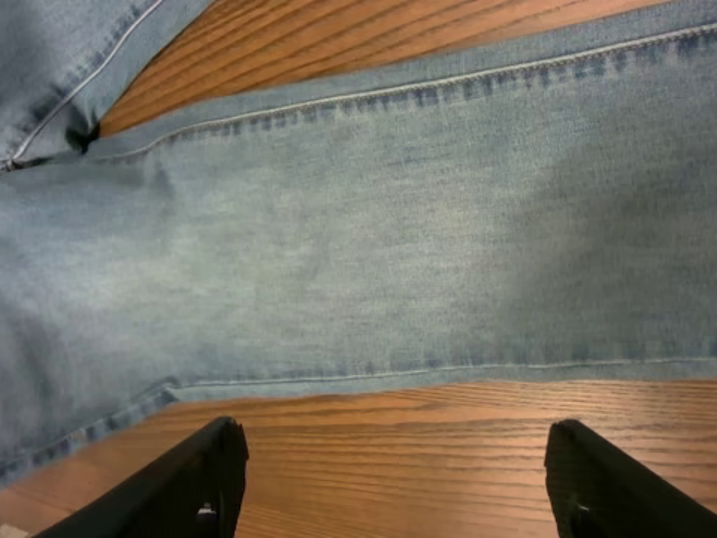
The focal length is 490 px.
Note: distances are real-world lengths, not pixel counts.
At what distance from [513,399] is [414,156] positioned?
150mm

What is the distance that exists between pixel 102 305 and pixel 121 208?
102 mm

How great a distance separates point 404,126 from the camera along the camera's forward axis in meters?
0.256

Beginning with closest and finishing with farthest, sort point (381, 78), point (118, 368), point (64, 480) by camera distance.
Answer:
point (381, 78)
point (118, 368)
point (64, 480)

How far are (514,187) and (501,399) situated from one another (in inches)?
4.91

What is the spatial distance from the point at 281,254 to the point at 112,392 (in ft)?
0.860

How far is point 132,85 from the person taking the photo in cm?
33.7

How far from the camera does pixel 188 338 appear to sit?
39.3 cm

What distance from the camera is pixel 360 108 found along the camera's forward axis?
26.4 cm

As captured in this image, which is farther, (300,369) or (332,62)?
(300,369)

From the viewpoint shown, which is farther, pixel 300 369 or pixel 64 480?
pixel 64 480

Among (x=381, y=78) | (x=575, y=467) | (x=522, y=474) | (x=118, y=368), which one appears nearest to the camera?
(x=575, y=467)

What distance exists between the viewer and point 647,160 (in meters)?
0.207

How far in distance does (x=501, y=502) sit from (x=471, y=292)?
5.66 inches

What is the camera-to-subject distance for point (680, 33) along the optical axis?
18.7cm

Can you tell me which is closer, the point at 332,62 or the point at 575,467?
the point at 575,467

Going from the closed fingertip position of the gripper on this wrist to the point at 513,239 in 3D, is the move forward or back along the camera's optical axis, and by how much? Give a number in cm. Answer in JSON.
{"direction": "forward", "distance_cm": 15.2}

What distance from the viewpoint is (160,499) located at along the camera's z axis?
6.6cm

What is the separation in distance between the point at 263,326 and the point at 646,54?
0.278 m

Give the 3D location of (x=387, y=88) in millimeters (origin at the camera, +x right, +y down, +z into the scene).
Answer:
(16, -95, 253)

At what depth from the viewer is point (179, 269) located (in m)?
0.372

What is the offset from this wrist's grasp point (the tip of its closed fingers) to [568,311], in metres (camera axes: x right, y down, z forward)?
(0.102, -0.012, 0.150)

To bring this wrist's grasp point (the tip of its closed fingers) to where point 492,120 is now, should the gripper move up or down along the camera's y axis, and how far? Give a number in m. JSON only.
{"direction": "up", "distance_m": 0.108}

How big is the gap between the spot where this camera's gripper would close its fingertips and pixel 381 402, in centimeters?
23.4

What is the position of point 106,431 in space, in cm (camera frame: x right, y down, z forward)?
(-24.5, 15.8, 49.1)

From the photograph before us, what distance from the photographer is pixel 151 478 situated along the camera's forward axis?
2.75 inches

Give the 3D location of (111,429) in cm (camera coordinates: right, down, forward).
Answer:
(-23.8, 15.5, 48.5)
